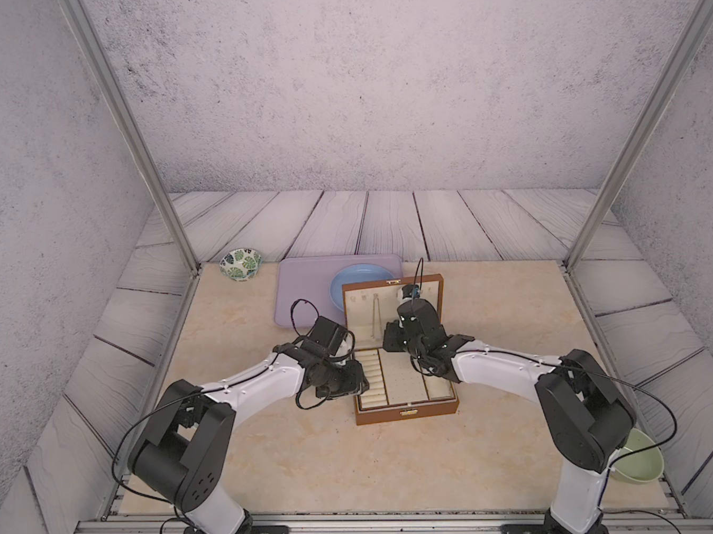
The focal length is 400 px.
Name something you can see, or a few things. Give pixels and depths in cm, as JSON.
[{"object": "green leaf pattern bowl", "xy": [243, 263], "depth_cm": 121.9}]
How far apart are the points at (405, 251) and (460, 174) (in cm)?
29.2
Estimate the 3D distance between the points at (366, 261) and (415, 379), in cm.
46.0
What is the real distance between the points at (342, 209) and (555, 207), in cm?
59.7
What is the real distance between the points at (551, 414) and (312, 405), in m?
0.420
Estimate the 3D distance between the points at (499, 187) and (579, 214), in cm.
27.2
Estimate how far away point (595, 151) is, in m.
0.999
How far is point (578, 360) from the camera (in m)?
0.532
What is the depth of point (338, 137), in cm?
96.6
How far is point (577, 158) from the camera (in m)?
1.008
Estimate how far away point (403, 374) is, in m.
0.921
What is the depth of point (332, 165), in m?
1.023
